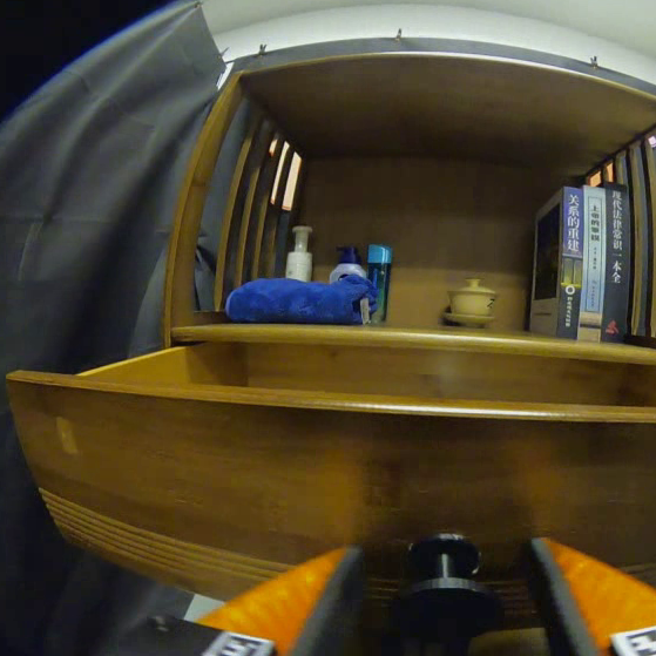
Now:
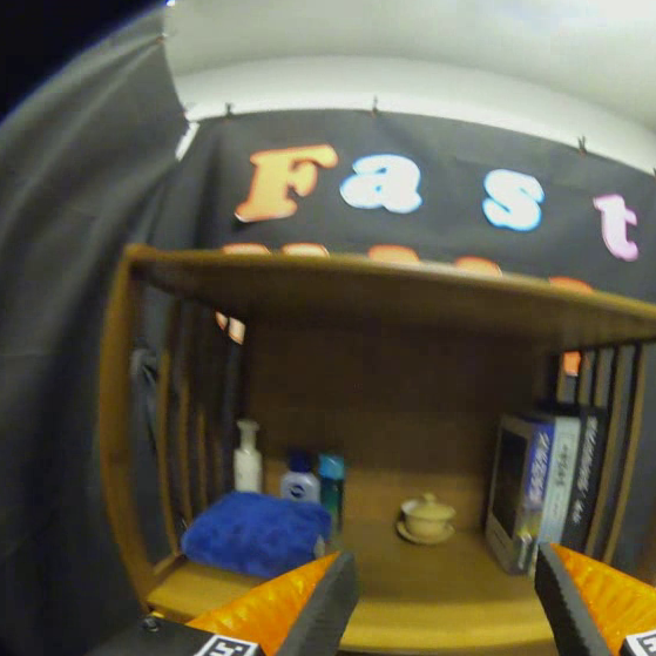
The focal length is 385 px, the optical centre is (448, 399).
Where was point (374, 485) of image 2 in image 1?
[421, 280]
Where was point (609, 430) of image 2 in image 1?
[633, 206]
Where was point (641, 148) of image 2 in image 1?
[655, 73]
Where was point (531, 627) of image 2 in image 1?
[585, 344]
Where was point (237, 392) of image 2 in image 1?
[294, 211]
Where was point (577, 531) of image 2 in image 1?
[620, 292]
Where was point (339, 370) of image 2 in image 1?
[388, 186]
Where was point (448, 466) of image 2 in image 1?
[491, 268]
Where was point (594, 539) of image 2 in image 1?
[635, 295]
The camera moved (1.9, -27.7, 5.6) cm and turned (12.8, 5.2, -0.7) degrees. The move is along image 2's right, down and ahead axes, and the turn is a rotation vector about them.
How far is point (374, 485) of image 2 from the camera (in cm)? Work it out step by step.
Same point in image 1: (421, 280)
Lens distortion: too large to triangulate
Estimated depth ≈ 70.1 cm
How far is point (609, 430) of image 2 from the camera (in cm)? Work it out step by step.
Same point in image 1: (633, 206)
Lens distortion: too large to triangulate
Estimated depth ≈ 48.9 cm
